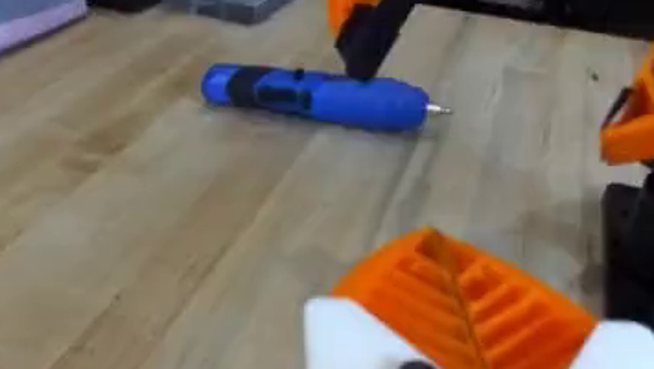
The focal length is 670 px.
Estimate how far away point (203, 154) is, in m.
0.568
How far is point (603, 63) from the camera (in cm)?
74.7
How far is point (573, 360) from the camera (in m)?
0.122
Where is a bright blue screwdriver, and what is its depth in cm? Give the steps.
Position in the image: (312, 95)
Opposite edges: (201, 84), (446, 111)
Size in the image = √((446 − 201)² + (111 − 84)²) = 246 px
True size ≈ 23.1 cm
Distance from the camera = focal length × true size / size in the image = 670 × 23.1 / 246 = 62.9 cm
